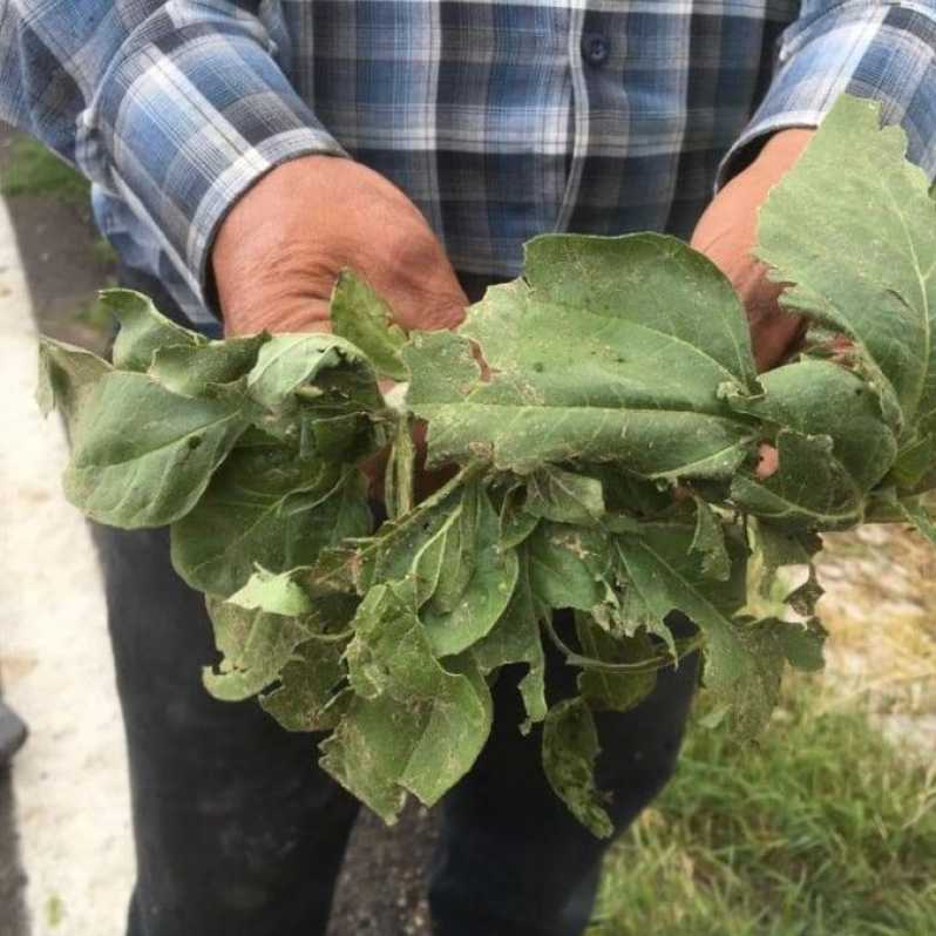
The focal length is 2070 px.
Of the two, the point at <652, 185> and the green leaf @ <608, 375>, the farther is the point at <652, 185>.
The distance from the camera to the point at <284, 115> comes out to 1.051 meters.
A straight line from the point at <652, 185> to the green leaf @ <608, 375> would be 0.370 meters long.
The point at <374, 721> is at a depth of 0.892 meters.
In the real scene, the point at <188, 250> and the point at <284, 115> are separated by 0.084 meters, point to point.
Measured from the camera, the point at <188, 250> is 1.057 meters away.
